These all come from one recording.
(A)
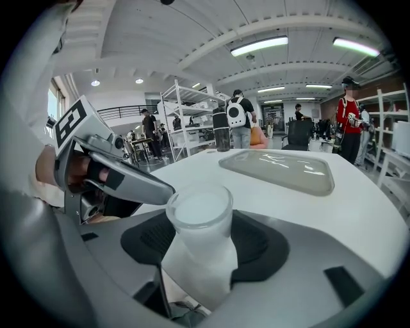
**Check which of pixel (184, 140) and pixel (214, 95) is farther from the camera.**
pixel (214, 95)

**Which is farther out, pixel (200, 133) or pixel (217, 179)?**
pixel (200, 133)

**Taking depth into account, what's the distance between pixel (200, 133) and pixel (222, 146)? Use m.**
2.04 metres

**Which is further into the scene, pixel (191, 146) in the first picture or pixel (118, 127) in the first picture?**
pixel (118, 127) in the first picture

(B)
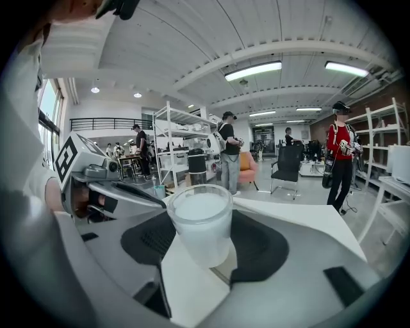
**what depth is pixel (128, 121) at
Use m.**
6.02 metres

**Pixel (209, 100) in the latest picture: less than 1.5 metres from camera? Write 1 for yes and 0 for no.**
0

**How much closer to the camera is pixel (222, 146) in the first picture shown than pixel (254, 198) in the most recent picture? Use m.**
1.19 metres

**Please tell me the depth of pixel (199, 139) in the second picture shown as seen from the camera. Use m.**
2.62 metres

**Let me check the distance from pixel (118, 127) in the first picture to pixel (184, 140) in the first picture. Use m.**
7.13 metres

